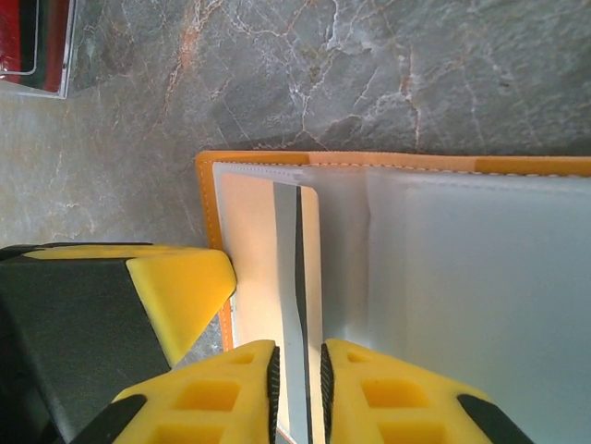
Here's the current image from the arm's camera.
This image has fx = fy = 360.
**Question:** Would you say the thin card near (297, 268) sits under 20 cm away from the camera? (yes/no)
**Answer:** Yes.

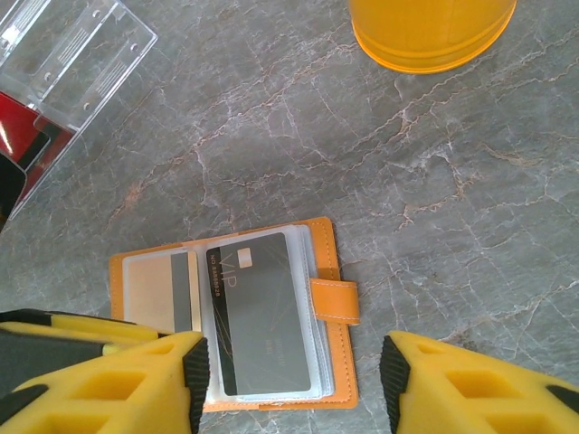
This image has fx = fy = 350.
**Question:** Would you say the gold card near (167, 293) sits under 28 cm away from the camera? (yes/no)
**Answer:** Yes.

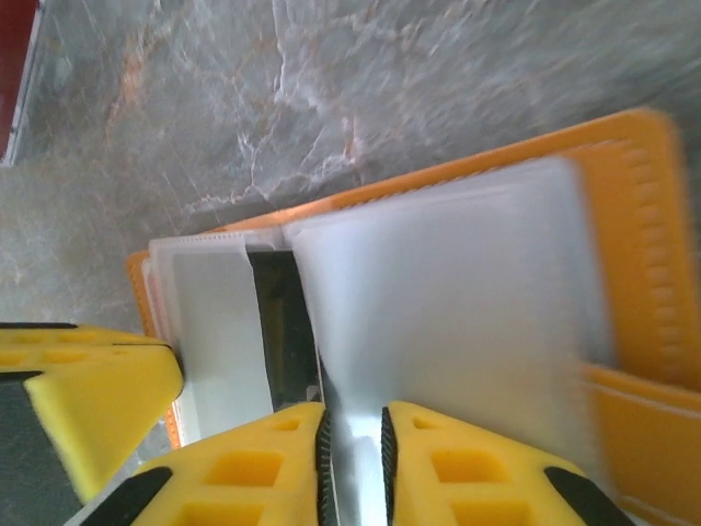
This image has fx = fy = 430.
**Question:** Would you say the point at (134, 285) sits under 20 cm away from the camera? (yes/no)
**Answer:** Yes.

